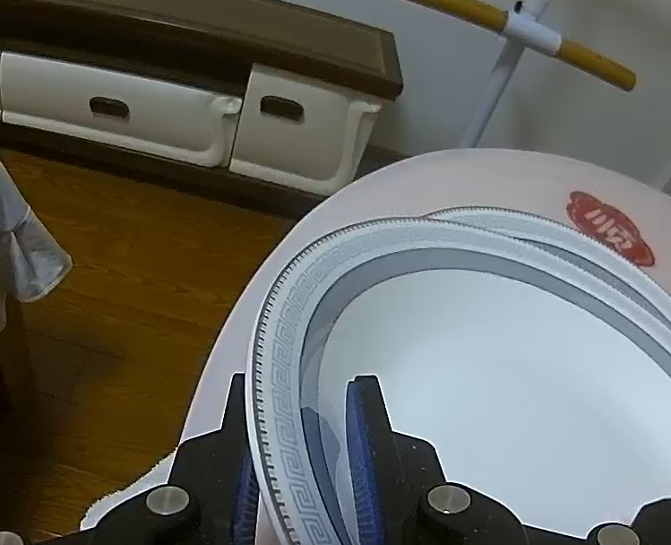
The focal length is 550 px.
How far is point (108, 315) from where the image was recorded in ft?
3.413

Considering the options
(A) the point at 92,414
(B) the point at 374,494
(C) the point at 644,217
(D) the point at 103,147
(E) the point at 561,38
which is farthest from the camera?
(D) the point at 103,147

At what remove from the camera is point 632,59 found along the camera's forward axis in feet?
4.480

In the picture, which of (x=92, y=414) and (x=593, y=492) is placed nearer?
(x=593, y=492)

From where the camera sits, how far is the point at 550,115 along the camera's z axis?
4.989 feet

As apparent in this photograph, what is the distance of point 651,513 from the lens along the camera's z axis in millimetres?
123

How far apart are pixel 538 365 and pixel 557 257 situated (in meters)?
0.053

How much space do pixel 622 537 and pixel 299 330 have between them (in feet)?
0.309

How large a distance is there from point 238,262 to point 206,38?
50.2 centimetres

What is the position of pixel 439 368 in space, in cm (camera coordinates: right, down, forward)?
(3.5, 3.2, 18.2)

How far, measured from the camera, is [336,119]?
117.7 centimetres

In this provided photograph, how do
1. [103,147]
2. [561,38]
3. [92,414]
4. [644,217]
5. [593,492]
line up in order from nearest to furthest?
1. [593,492]
2. [644,217]
3. [92,414]
4. [561,38]
5. [103,147]

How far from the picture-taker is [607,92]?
4.754 ft

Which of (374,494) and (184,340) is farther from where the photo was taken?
(184,340)

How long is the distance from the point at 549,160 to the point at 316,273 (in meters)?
0.310

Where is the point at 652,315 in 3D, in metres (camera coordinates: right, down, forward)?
(0.141, 0.020, 0.219)

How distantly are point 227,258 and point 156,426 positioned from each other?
0.455m

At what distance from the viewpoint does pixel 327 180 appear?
128.7 cm

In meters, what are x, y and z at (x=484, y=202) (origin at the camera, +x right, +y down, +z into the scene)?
(0.090, -0.042, 0.327)

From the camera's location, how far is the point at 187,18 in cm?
108.5

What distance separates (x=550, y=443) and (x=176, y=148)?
1.187 meters

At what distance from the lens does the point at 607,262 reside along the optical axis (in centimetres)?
23.5
